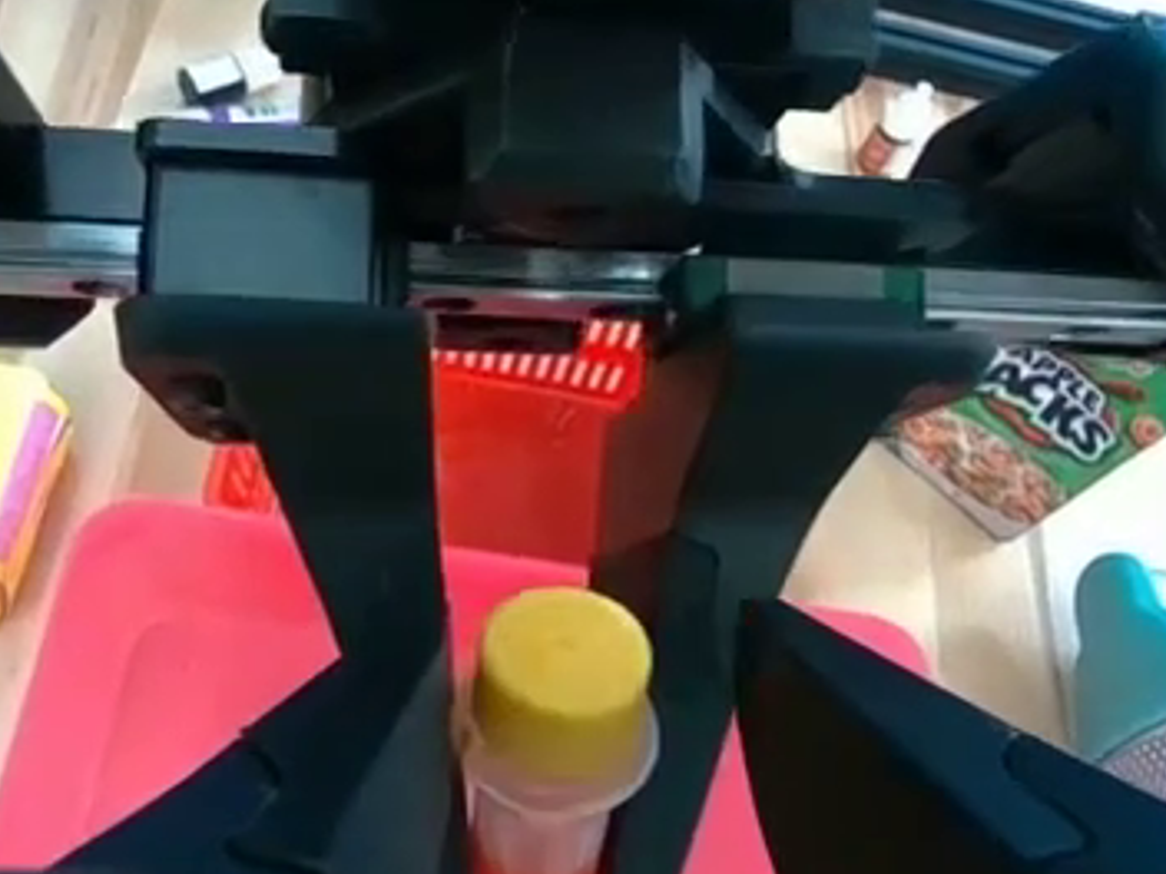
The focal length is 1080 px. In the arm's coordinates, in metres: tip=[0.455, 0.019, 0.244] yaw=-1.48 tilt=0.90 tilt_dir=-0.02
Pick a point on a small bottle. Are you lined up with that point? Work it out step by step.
Small bottle: pixel (544, 796)
Where the gripper would land if lowered vertically: (617, 655)
Gap right in the image ≈ -0.010 m
Gap up in the image ≈ -0.016 m
Image right, in the arm's axes = (cos(yaw), sin(yaw)) = (cos(-1.48), sin(-1.48)) = (0.091, -0.996)
Image up, in the arm's axes = (-sin(yaw), cos(yaw)) = (0.996, 0.091)
Move = gap right × image right + gap up × image up = -0.010 × (0.091, -0.996) + (-0.016) × (0.996, 0.091) = (-0.017, 0.009) m
New position = tip + move = (0.455, 0.019) + (-0.017, 0.009) = (0.438, 0.028) m
Length of the move = √((-0.017)² + 0.009²) = 0.019 m
Lined up (within 0.02 m)? 0.019 < 0.02, so yes
